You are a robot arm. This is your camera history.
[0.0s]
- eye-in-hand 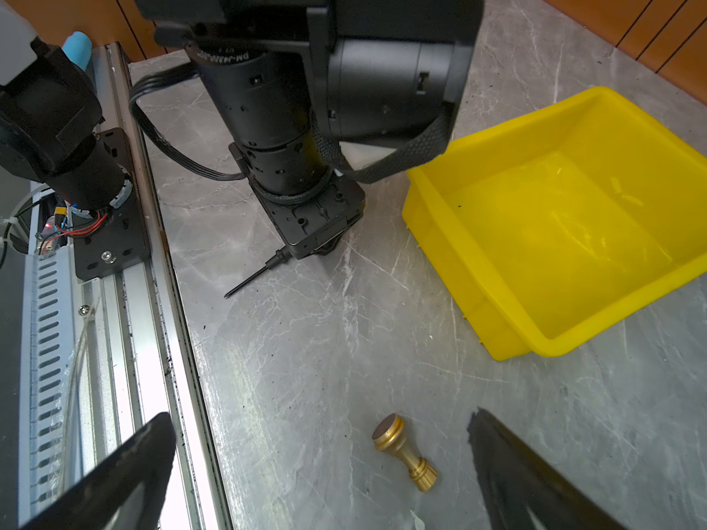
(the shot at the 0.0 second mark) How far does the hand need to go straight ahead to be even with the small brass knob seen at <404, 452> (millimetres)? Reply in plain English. That'd be 70mm.
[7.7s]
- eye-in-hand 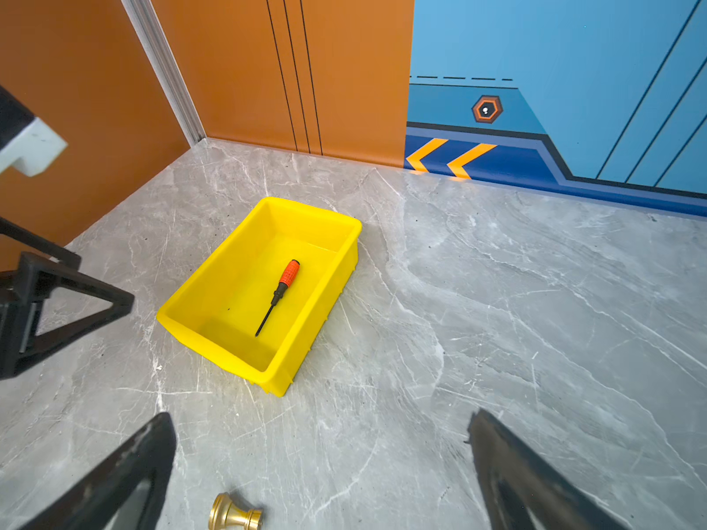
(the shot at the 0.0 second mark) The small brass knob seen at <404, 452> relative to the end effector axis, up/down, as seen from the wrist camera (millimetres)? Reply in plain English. Looks like 128mm down.
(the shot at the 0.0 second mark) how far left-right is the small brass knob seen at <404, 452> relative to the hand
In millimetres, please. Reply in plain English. 61mm right.
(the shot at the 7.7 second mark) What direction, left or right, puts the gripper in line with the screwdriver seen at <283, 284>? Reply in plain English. Left, I think.
